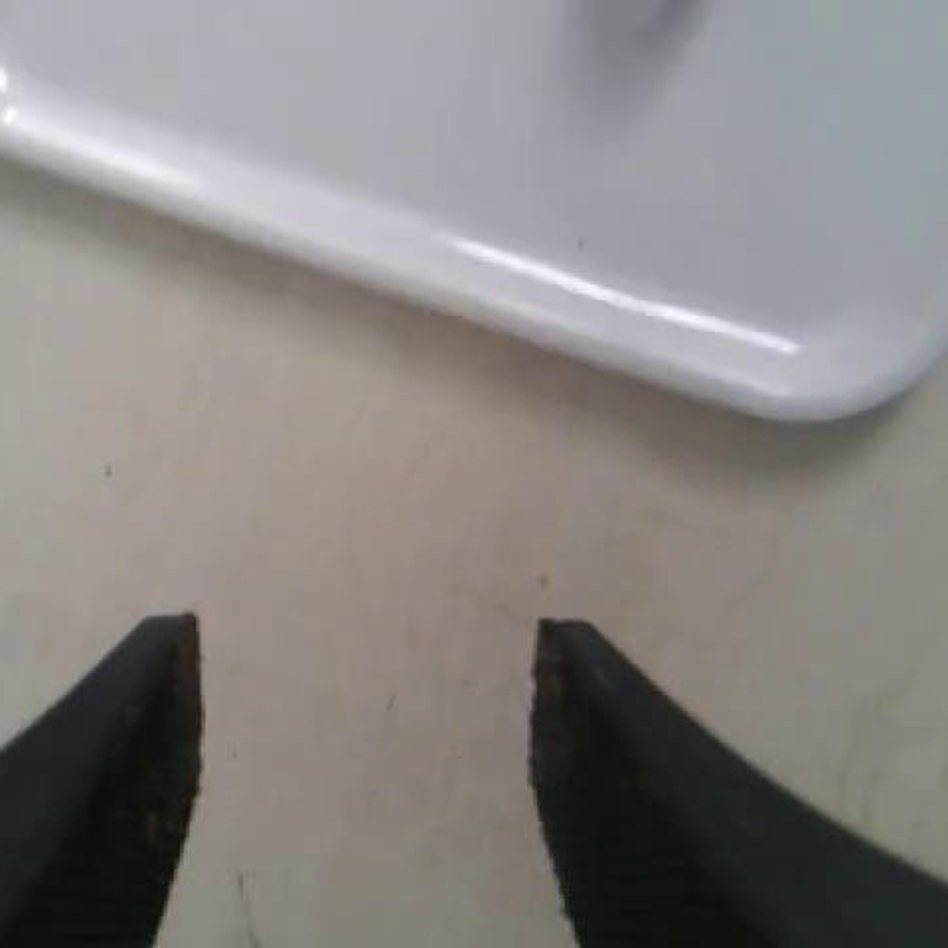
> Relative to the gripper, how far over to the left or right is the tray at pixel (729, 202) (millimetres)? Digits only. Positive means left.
-80
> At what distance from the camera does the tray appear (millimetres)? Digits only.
219
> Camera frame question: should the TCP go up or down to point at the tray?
up
